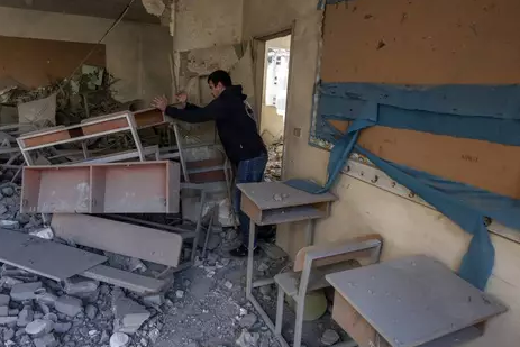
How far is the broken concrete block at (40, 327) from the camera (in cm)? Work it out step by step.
Edge pixels: (25, 331), (53, 323)
Real span ≈ 17.8 cm
Span in pixels = sqrt((53 - 25)^2 + (331 - 323)^2) = 29 px
Focal length ≈ 330 px
Distance = focal length * real span / span in pixels = 330 * 17.8 / 29 = 202.6 cm
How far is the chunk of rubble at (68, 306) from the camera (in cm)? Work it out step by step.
Edge pixels: (54, 306), (82, 306)
Real span ≈ 18.5 cm
Span in pixels = 82 - 54 = 28 px
Distance = focal length * real span / span in pixels = 330 * 18.5 / 28 = 218.0 cm
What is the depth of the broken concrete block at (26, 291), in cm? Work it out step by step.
Edge pixels: (9, 293), (43, 289)
Real span ≈ 22.6 cm
Span in pixels = sqrt((43 - 9)^2 + (293 - 289)^2) = 34 px
Distance = focal length * real span / span in pixels = 330 * 22.6 / 34 = 219.4 cm
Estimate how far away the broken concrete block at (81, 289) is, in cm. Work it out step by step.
Edge pixels: (64, 285), (98, 290)
Real span ≈ 23.6 cm
Span in pixels = sqrt((98 - 64)^2 + (290 - 285)^2) = 34 px
Distance = focal length * real span / span in pixels = 330 * 23.6 / 34 = 229.1 cm
